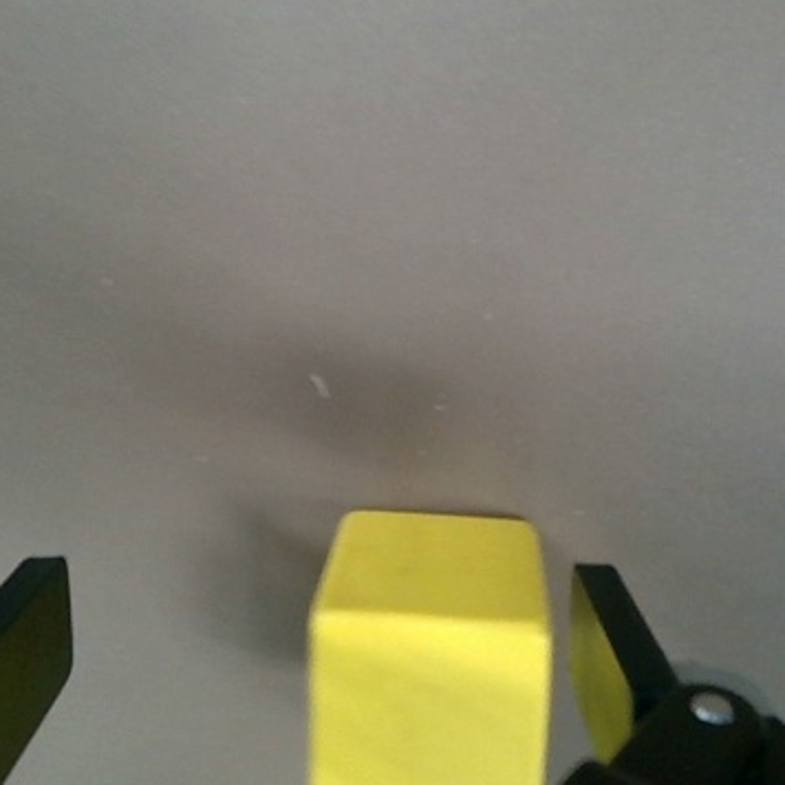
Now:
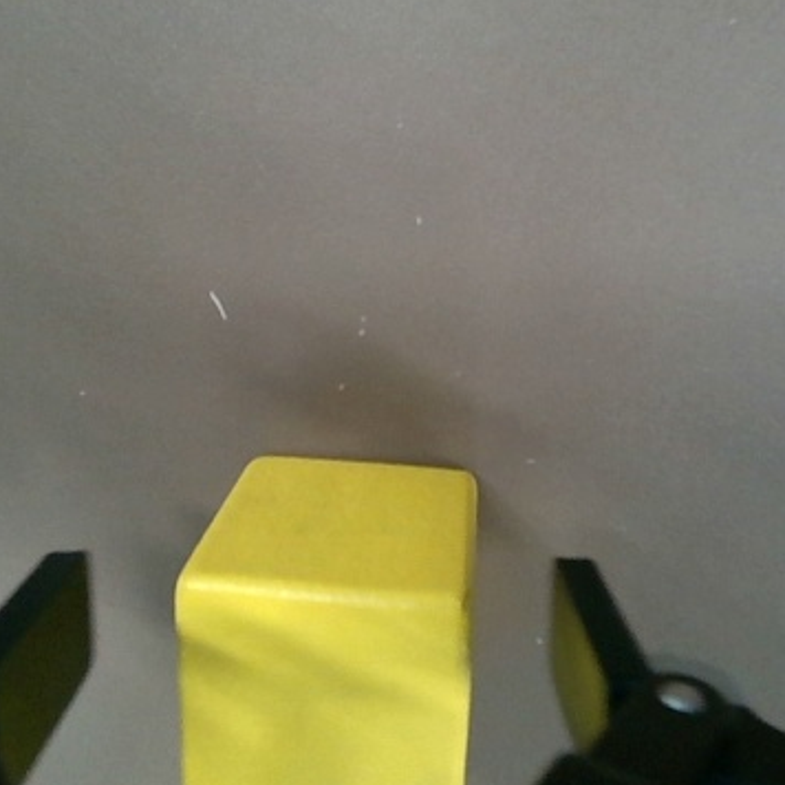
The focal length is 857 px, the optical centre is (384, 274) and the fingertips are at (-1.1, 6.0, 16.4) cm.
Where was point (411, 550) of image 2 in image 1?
[492, 587]
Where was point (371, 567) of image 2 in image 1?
[463, 602]
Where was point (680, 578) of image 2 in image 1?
[706, 607]
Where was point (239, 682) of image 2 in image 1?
[361, 698]
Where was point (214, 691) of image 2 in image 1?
[341, 706]
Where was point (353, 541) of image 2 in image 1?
[446, 580]
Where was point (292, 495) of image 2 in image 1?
[389, 542]
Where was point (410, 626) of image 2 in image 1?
[498, 649]
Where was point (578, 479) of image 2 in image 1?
[620, 526]
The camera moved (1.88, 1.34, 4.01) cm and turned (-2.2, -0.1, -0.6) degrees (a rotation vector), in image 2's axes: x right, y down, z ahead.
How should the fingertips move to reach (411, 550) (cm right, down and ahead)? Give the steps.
Match in image 1: (492, 587)
Lens distortion: small
With the camera's turn undone = (492, 587) rotated by (2.2, 0.1, 0.6) degrees = (489, 551)
Shift in x = 489 − 411 = 78 px
Pixels from centre = 489 − 384 = 105 px
Depth = (focal length × move right − pixels from centre × move ahead) ÷ shift = (857 × 1.88 − 105 × 4.01) ÷ 78 = (1611.16 − 421.05) ÷ 78 = 1190.11 ÷ 78 = 15.3 cm
Right of the camera = (x − centre x) × depth ÷ focal length = (411 − 384) × 15.3 ÷ 857 = 0.5 cm
Down from the camera = (y − centre y) × depth ÷ focal length = (550 − 274) × 15.3 ÷ 857 = 4.9 cm
From the fingertips = (right, down, depth) − fingertips = (0.5, 4.9, 15.3) − (-1.1, 6.0, 16.4) = (1.6, -1.1, -1.1) cm
Would closing now pinch that exact spot? maybe
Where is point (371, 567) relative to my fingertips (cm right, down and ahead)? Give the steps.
Match in image 1: (463, 602)
Lens distortion: small
With the camera's turn undone = (463, 602) rotated by (2.2, 0.1, 0.6) degrees = (460, 566)
Shift in x = 460 − 371 = 89 px
Pixels from centre = 460 − 384 = 76 px
Depth = (focal length × move right − pixels from centre × move ahead) ÷ shift = (857 × 1.88 − 76 × 4.01) ÷ 89 = (1611.16 − 304.76) ÷ 89 = 1306.4 ÷ 89 = 14.7 cm
Right of the camera = (x − centre x) × depth ÷ focal length = (371 − 384) × 14.7 ÷ 857 = -0.2 cm
Down from the camera = (y − centre y) × depth ÷ focal length = (567 − 274) × 14.7 ÷ 857 = 5.0 cm
From the fingertips = (right, down, depth) − fingertips = (-0.2, 5.0, 14.7) − (-1.1, 6.0, 16.4) = (0.9, -1.0, -1.7) cm
Would closing now pinch that exact spot? maybe
